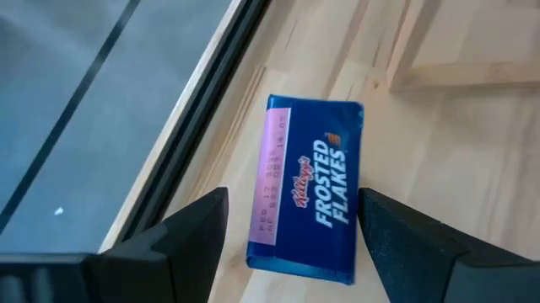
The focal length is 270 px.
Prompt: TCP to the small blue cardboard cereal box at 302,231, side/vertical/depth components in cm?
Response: 0.1 centimetres to the right, 0.5 centimetres down and 1.2 centimetres back in the gripper frame.

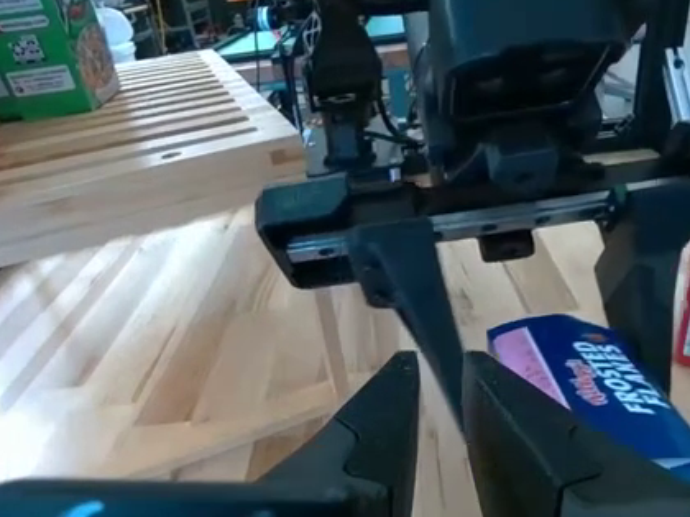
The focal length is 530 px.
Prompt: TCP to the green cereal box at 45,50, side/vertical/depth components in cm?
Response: 21.9 centimetres to the left, 8.0 centimetres up and 24.2 centimetres forward in the gripper frame.

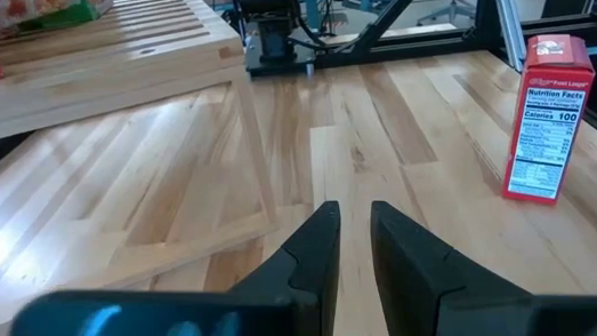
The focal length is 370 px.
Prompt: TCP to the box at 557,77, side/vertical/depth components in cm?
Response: 15.0 centimetres to the right, 2.0 centimetres up and 16.2 centimetres forward in the gripper frame.

